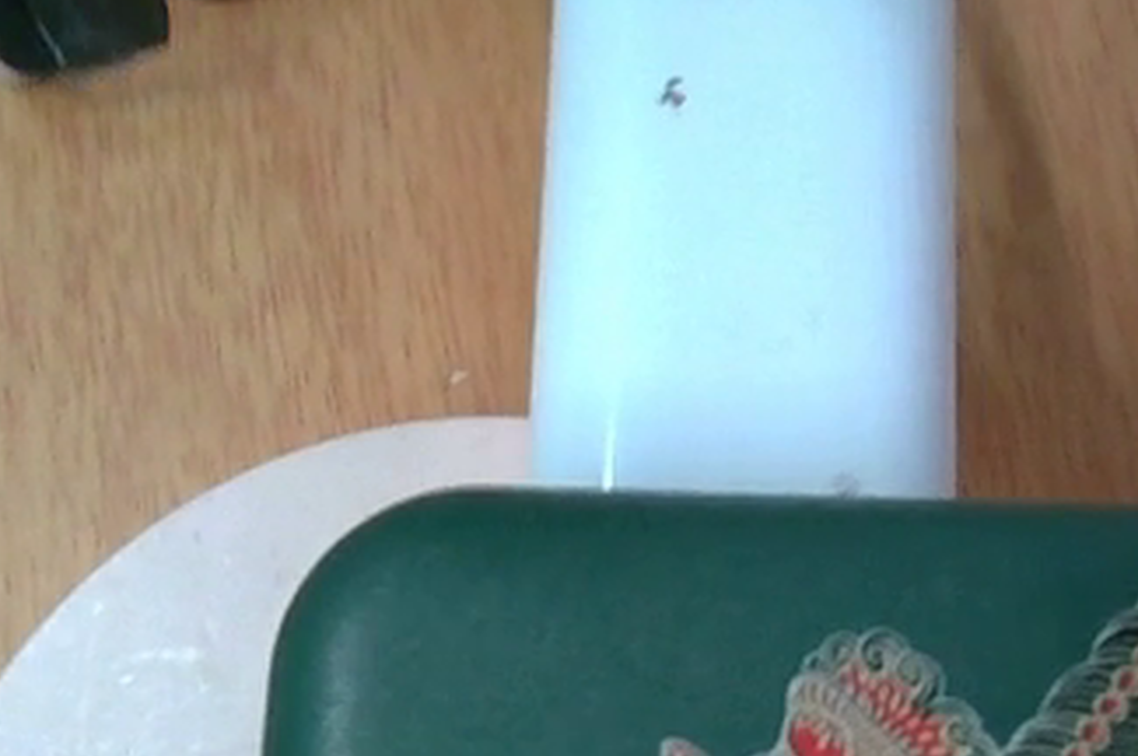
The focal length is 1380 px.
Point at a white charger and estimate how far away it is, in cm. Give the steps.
Position in the image: (751, 173)
Edges: (551, 143), (950, 143)
Apparent size = 950 - 551 = 399 px
Real size ≈ 2.5 cm
Depth = focal length * real size / apparent size = 1380 * 2.5 / 399 = 8.6 cm
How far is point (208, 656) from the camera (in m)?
0.12
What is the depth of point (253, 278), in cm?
15.7
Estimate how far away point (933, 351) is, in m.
0.08
